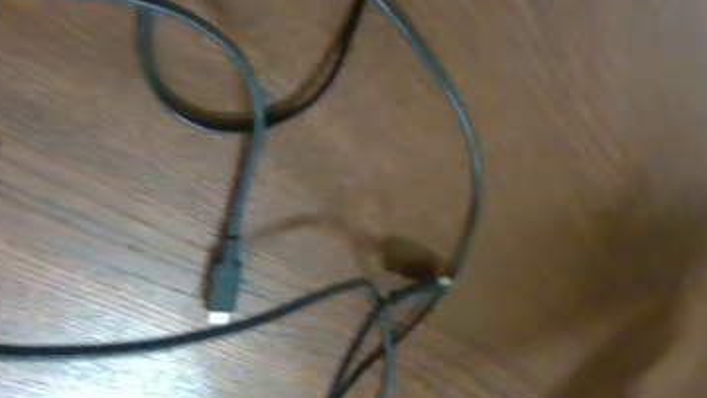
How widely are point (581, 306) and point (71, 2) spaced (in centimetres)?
38.1

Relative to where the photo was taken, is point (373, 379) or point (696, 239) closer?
point (373, 379)

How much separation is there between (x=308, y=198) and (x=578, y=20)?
0.16 metres

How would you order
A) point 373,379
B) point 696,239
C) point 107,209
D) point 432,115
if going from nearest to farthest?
point 107,209 → point 432,115 → point 373,379 → point 696,239

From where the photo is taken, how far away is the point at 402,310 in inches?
13.51

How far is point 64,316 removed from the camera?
9.15 inches

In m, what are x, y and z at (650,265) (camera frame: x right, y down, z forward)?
(0.220, 0.050, 0.485)

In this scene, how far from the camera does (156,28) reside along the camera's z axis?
209mm

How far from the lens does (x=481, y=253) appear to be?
36.1cm

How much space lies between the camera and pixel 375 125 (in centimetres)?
27.9

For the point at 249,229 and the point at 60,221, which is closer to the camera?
the point at 60,221

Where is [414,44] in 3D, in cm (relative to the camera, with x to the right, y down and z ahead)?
(2.5, -6.3, 27.0)

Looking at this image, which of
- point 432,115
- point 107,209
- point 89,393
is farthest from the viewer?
point 432,115

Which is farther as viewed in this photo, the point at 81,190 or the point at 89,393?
the point at 89,393

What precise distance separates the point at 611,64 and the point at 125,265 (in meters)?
0.27

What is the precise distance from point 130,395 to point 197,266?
0.214ft

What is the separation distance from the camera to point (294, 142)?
0.850 ft

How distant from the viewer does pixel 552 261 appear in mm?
405

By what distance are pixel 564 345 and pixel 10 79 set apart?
15.78 inches

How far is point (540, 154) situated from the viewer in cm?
35.3

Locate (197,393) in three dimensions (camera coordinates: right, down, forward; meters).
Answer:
(-0.072, 0.089, 0.286)

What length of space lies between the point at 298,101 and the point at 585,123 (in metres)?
0.19

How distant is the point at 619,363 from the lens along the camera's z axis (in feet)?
1.75
